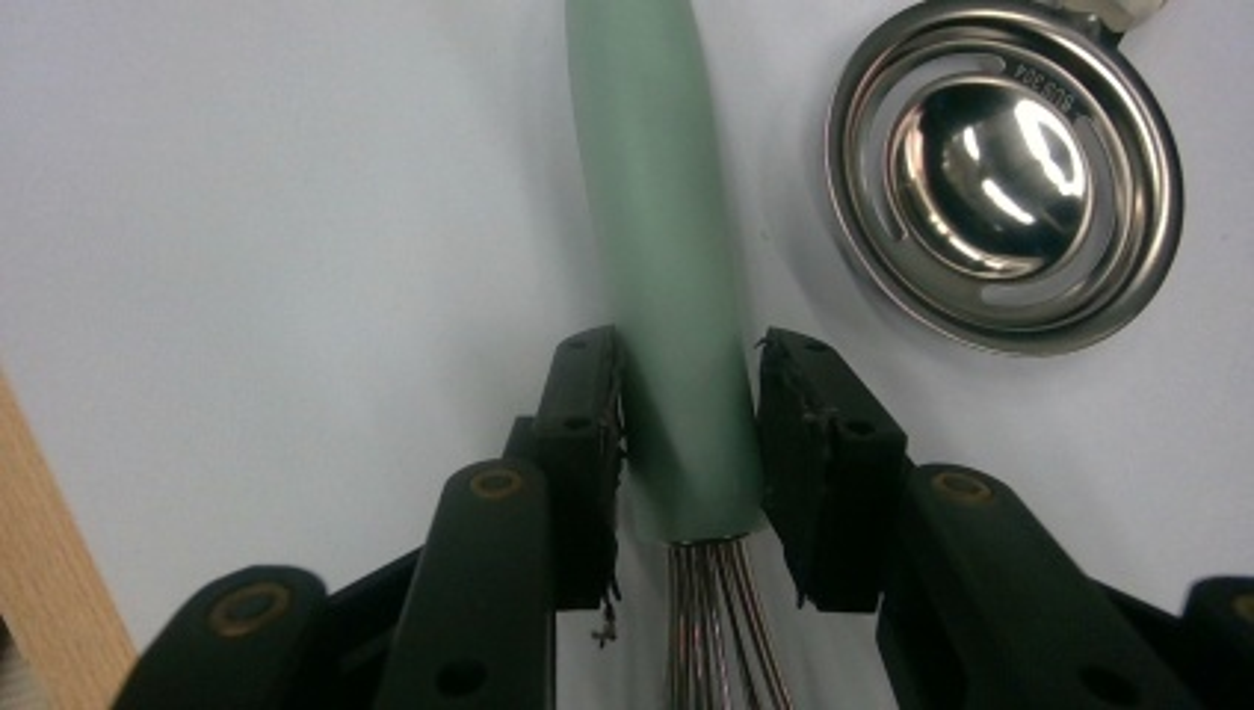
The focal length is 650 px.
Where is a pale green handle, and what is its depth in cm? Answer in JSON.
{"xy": [637, 66], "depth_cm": 9.3}
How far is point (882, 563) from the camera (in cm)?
7.6
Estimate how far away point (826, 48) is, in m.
0.14
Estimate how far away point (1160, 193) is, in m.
0.13
